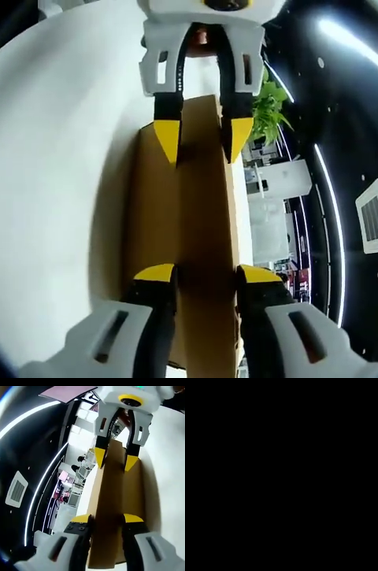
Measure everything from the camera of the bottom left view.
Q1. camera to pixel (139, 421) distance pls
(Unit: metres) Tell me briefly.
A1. Somewhere near 0.093 m.

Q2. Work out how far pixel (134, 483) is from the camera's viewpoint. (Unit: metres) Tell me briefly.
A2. Somewhere near 0.177 m.

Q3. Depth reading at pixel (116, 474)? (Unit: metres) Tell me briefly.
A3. The depth is 0.147 m.

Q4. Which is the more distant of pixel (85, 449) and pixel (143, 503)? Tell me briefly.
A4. The farther one is pixel (85, 449).

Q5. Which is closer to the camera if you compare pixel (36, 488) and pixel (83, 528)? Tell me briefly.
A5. Pixel (83, 528) sits closer.

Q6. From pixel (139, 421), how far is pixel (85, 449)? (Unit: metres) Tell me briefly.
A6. I'd say 6.184 m.

